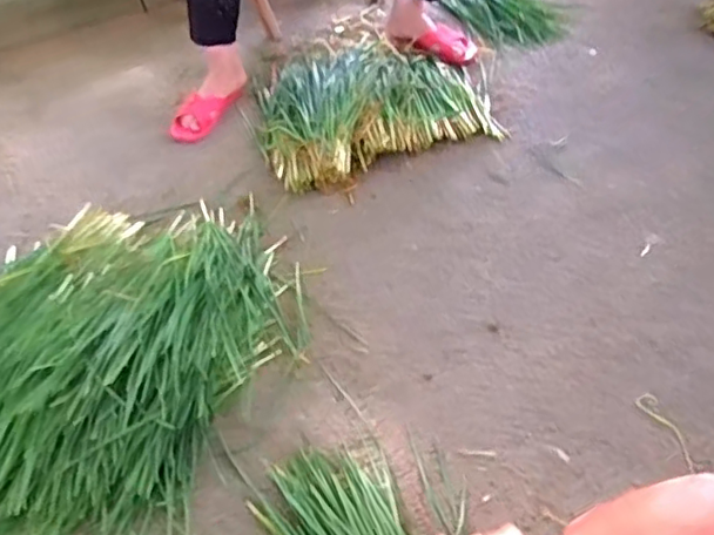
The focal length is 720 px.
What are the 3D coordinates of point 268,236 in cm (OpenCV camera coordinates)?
(-16.2, -5.7, 131.1)

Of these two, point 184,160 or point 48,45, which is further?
point 48,45

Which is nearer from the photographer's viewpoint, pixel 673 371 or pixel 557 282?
pixel 673 371

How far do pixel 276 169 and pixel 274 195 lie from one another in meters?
0.058

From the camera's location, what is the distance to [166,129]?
1580mm

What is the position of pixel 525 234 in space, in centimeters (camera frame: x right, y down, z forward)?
(29.4, -5.8, 125.1)

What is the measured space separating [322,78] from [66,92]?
2.180 ft

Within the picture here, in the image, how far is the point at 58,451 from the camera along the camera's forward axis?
38.26 inches

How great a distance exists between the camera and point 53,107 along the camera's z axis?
5.581 ft

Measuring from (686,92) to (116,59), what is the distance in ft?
4.551

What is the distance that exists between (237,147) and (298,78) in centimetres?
23.8

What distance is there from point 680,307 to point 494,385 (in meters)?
0.335

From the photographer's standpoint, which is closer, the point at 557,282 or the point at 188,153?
the point at 557,282

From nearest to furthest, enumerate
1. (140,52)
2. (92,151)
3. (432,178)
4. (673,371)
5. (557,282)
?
1. (673,371)
2. (557,282)
3. (432,178)
4. (92,151)
5. (140,52)

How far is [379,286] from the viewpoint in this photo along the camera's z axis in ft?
3.928

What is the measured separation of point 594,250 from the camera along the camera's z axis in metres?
1.218

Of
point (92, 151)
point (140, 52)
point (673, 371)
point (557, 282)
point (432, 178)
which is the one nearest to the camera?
point (673, 371)

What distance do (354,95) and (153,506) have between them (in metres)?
0.899

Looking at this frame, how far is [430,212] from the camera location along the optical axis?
1324 mm

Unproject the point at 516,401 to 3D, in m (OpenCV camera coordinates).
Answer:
(0.227, 0.192, 1.022)

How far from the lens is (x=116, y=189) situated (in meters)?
1.474

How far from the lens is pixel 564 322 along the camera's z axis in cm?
111.2

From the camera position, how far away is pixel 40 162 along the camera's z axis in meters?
1.548
